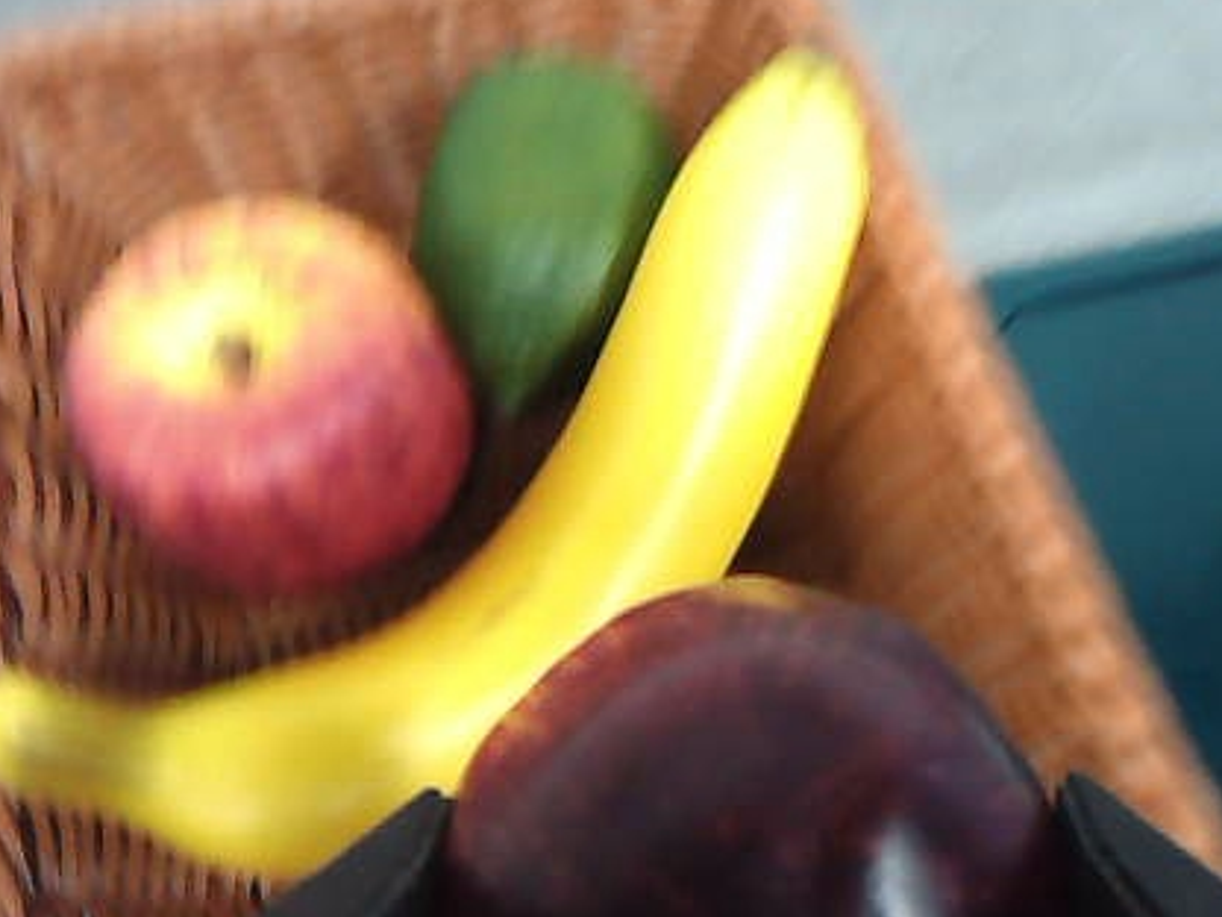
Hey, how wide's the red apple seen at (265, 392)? 68 mm
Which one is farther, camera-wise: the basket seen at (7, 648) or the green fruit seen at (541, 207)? the green fruit
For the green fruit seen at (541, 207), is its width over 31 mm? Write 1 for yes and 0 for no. 1
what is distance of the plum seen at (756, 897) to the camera 93 mm
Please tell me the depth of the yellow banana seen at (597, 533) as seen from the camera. 254 mm
